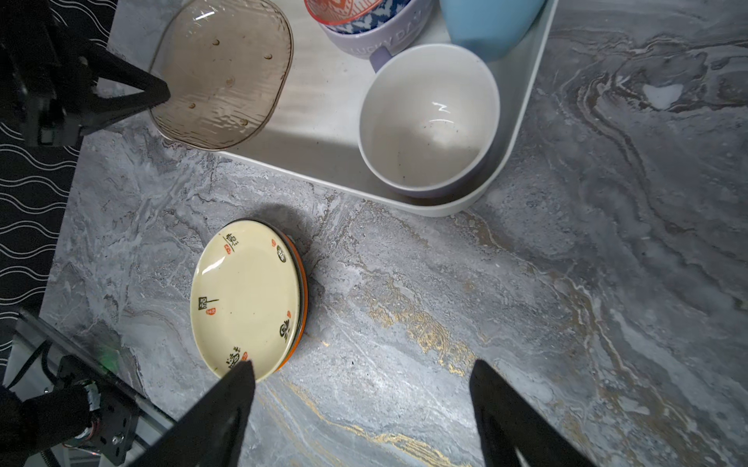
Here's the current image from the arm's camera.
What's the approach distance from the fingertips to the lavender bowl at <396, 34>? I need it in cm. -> 19.9 centimeters
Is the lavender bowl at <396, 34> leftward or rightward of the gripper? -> Right
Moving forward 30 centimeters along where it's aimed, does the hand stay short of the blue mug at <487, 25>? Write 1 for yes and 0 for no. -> 0
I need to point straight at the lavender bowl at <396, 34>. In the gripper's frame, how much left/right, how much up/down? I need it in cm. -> Right 3.2 centimeters and up 12.3 centimeters
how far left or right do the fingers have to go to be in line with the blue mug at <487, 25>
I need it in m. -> Right 0.094 meters
